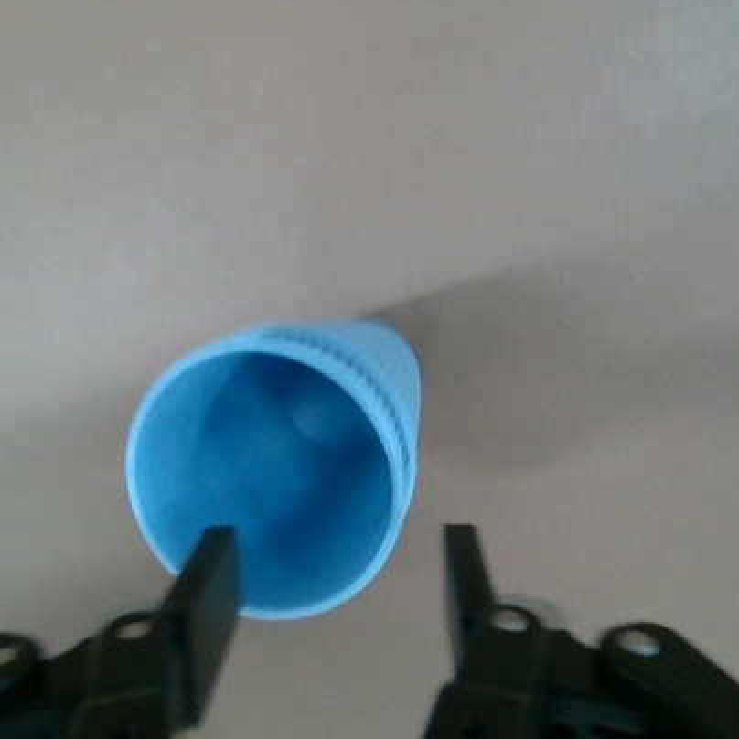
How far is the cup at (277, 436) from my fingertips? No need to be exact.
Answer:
It measures 12 cm.
